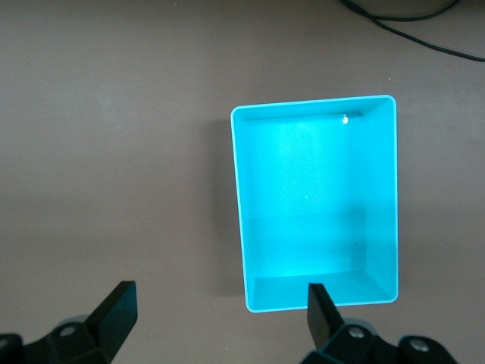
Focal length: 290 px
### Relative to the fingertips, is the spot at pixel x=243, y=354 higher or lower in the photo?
The spot at pixel x=243, y=354 is lower in the photo.

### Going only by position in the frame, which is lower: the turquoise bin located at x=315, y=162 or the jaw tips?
In the frame, the jaw tips appear lower than the turquoise bin located at x=315, y=162.

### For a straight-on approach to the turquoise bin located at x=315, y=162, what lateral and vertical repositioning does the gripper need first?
14.2 centimeters to the right and 5.4 centimeters up to line up with the turquoise bin.

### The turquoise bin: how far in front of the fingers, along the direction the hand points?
Around 37.0 centimeters forward.

